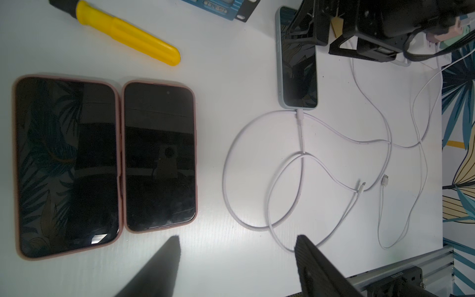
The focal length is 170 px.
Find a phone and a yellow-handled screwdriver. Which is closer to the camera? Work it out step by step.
Phone: pixel (297, 91), depth ~ 26.3 cm
Yellow-handled screwdriver: pixel (127, 34), depth ~ 16.7 cm
Comparison: 16.7 < 26.3
Answer: yellow-handled screwdriver
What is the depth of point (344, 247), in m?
0.31
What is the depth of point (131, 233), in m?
0.18
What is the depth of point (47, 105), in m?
0.15
